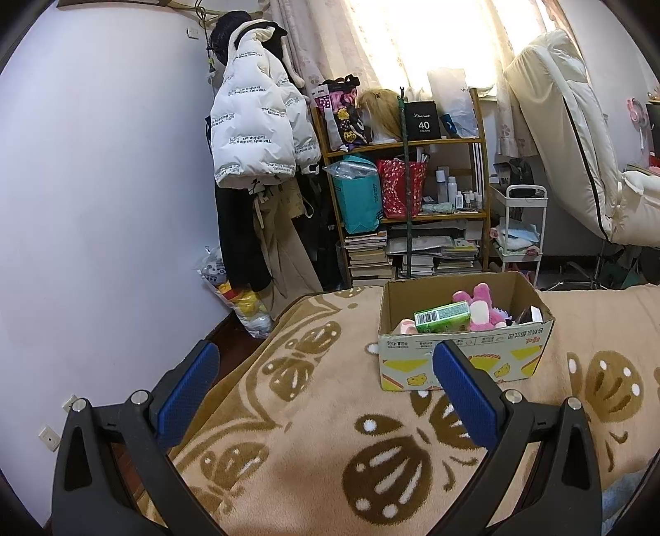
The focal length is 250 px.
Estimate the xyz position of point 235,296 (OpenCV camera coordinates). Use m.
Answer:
(-0.415, 0.127, 1.109)

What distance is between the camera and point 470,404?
0.229ft

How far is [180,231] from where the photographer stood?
0.999 metres

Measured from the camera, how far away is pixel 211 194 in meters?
1.143

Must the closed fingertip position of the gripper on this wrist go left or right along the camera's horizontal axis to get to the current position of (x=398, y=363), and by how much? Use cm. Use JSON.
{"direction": "right", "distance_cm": 9.3}

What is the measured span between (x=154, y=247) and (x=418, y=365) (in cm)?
104.6

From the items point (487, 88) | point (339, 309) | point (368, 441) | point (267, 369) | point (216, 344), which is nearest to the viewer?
point (368, 441)

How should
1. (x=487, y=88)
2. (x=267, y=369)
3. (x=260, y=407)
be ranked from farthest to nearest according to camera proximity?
(x=487, y=88) > (x=267, y=369) > (x=260, y=407)

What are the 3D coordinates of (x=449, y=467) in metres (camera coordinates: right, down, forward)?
(0.147, 0.238, 0.207)

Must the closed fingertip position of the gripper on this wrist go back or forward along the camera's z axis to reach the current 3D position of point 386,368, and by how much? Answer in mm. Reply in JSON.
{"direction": "forward", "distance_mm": 181}

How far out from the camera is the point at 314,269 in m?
1.285

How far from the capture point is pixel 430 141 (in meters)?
0.870

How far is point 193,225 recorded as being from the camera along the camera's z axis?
1.059 m

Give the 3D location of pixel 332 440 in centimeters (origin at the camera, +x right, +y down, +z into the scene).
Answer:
(0.8, 22.5, 27.9)

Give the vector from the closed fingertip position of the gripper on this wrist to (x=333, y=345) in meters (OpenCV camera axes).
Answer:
(0.014, 0.108, 0.330)

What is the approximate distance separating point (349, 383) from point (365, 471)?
149 mm

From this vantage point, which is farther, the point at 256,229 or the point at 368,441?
the point at 256,229

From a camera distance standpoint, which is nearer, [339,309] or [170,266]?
[339,309]

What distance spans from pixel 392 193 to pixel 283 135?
50.3cm

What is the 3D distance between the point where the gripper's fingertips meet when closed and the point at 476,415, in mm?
85

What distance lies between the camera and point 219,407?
0.378 meters

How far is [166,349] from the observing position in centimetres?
93.1

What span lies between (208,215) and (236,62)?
2.391 feet

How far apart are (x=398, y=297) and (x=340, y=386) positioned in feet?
0.575

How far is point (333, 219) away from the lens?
1.202 meters

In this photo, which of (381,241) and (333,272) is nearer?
(381,241)

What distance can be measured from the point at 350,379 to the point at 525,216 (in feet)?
3.813
